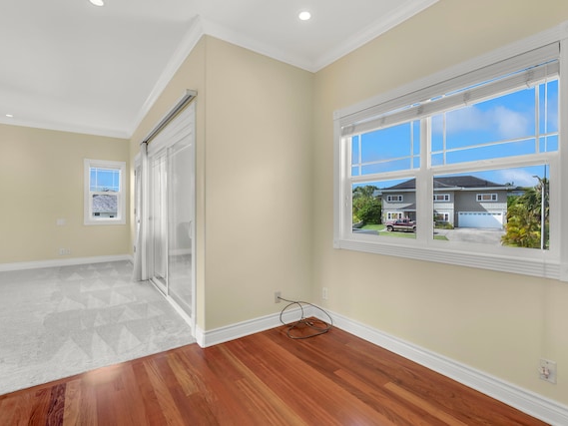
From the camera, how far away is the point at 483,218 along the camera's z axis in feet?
6.32

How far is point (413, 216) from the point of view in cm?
232

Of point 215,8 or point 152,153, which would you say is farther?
point 152,153

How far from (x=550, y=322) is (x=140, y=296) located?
13.3 ft

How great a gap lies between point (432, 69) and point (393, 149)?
2.13ft

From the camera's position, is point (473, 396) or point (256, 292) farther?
point (256, 292)

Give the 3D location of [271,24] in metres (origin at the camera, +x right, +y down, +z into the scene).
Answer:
(-0.11, -1.63, 2.45)

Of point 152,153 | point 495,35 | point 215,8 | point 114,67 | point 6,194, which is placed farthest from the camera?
point 6,194

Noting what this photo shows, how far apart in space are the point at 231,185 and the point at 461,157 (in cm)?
185

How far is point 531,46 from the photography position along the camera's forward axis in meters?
1.62

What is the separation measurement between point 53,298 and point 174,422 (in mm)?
3120

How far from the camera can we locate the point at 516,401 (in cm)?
167

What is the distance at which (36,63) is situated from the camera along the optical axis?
3.20 meters

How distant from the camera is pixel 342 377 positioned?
199cm

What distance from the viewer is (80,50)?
116 inches

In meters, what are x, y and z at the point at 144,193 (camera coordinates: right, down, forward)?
(-2.20, -0.32, 4.49)

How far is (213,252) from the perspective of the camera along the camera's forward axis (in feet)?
8.14

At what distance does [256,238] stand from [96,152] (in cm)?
516

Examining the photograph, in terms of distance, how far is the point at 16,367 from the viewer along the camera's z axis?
82.8 inches

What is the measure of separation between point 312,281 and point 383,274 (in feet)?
2.98

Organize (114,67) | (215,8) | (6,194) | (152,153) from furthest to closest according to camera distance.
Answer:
1. (6,194)
2. (152,153)
3. (114,67)
4. (215,8)

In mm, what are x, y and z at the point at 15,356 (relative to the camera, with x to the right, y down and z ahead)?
(-2112, 1131, 2245)

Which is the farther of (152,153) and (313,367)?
(152,153)
